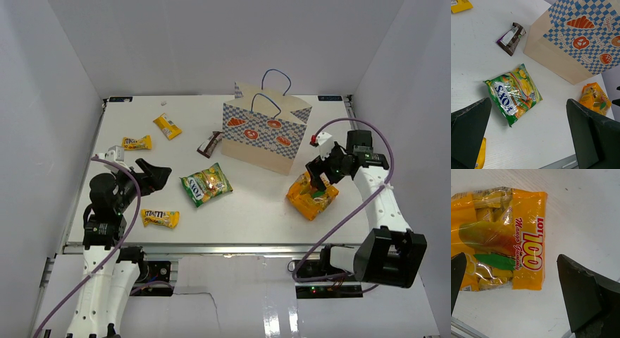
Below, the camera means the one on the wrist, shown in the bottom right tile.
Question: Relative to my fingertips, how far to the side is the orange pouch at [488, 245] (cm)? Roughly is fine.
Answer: left: 3 cm

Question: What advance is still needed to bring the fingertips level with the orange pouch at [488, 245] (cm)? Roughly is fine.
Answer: roughly 4 cm

